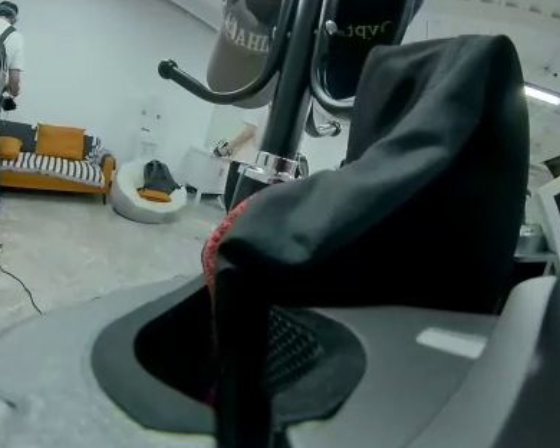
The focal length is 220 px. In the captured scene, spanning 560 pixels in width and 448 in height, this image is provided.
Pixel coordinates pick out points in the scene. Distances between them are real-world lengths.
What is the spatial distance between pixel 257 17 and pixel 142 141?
267.2 cm

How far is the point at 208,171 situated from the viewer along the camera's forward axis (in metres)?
2.968

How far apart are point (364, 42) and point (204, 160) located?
9.901 ft

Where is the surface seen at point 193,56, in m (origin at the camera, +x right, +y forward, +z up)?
(-1.124, 2.270, 2.338)

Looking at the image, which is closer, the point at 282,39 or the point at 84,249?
the point at 282,39

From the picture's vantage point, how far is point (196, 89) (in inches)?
6.46

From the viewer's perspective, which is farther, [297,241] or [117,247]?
[117,247]

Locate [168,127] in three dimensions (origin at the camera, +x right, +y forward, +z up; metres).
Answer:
(-1.449, 2.399, 1.263)

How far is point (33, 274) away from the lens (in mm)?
753

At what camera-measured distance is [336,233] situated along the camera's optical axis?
0.294 ft

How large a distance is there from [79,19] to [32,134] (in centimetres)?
141.2

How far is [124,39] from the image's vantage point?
1.463 meters

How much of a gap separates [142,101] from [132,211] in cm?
143.3

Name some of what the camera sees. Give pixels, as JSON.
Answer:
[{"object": "cloth", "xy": [394, 180]}]

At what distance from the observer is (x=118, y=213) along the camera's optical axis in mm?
1828

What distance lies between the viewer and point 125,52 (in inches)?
61.18

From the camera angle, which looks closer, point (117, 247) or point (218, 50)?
point (218, 50)

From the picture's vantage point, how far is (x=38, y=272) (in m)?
0.786
